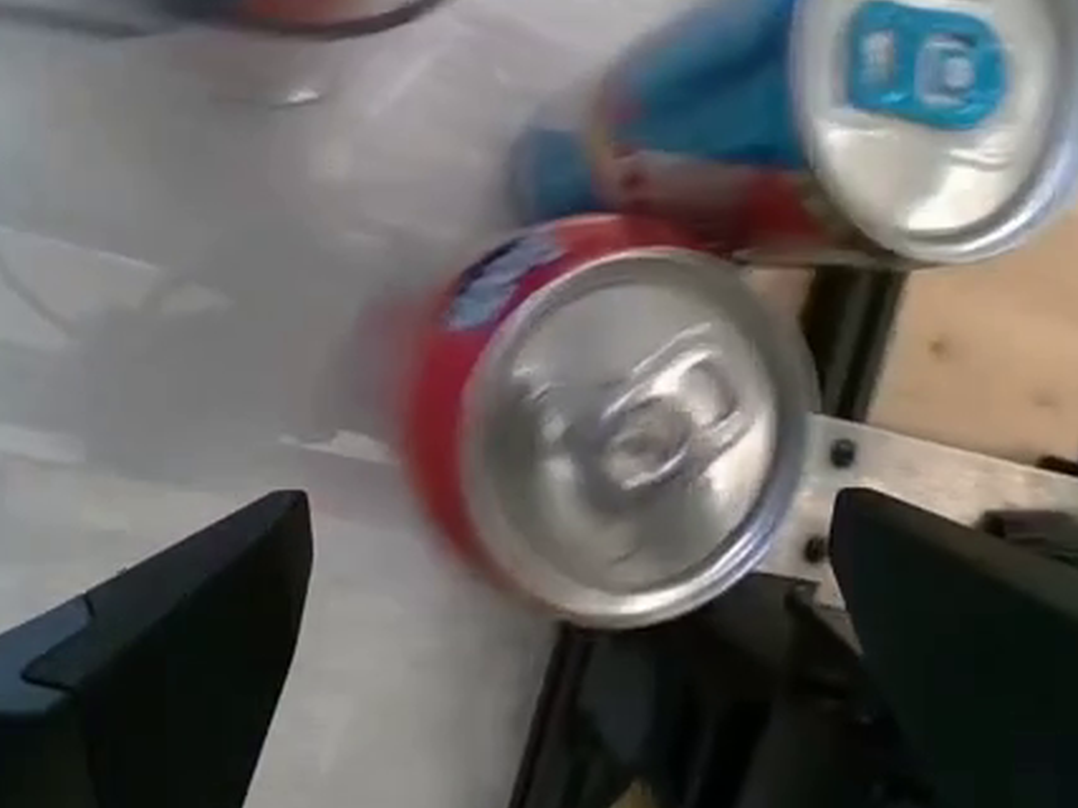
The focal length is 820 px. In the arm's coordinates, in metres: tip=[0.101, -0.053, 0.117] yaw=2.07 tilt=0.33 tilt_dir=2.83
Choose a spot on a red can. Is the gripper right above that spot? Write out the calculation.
Red can: pixel (617, 420)
Where the gripper would land: (541, 483)
Offset right in the image ~ 0.011 m
Offset up in the image ~ 0.010 m
Image right, in the arm's axes = (cos(yaw), sin(yaw)) = (cos(2.07), sin(2.07)) = (-0.479, 0.878)
Image up, in the arm's axes = (-sin(yaw), cos(yaw)) = (-0.878, -0.479)
Move = offset right * image right + offset up * image up = 0.011 * (-0.479, 0.878) + 0.010 * (-0.878, -0.479) = (-0.014, 0.005) m
New position = tip + move = (0.101, -0.053) + (-0.014, 0.005) = (0.087, -0.048) m
Distance to move = sqrt((-0.014)**2 + 0.005**2) = 0.015 m
Lined up (within 0.02 m)? 0.015 < 0.02, so yes
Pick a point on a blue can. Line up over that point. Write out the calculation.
Blue can: pixel (869, 92)
Where the gripper would land: (541, 483)
Offset right in the image ~ 0.044 m
Offset up in the image ~ 0.058 m
Image right, in the arm's axes = (cos(yaw), sin(yaw)) = (cos(2.07), sin(2.07)) = (-0.479, 0.878)
Image up, in the arm's axes = (-sin(yaw), cos(yaw)) = (-0.878, -0.479)
Move = offset right * image right + offset up * image up = 0.044 * (-0.479, 0.878) + 0.058 * (-0.878, -0.479) = (-0.072, 0.011) m
New position = tip + move = (0.101, -0.053) + (-0.072, 0.011) = (0.029, -0.042) m
Distance to move = sqrt((-0.072)**2 + 0.011**2) = 0.073 m
Lined up before the move (within 0.02 m)? 0.073 >= 0.02, so no
